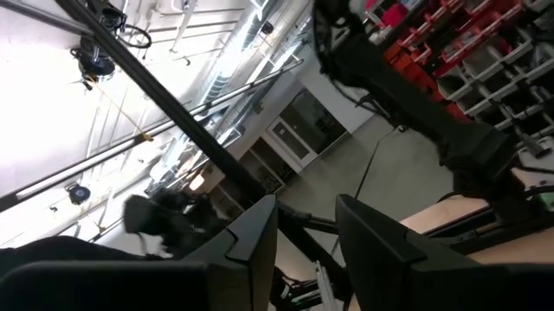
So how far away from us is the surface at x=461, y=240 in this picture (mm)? Roughly 462 millimetres.
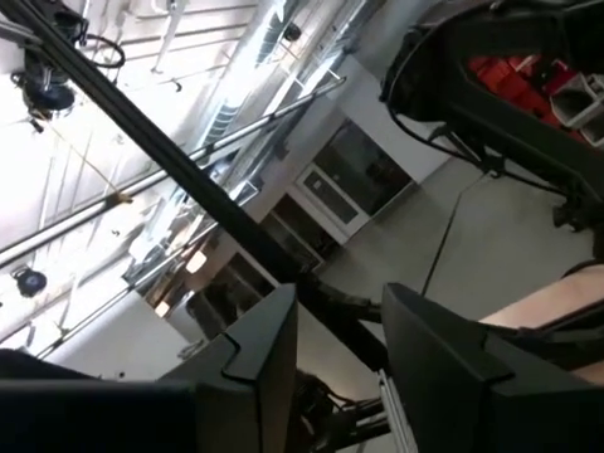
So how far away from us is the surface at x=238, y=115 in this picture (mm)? Roughly 4918 millimetres.
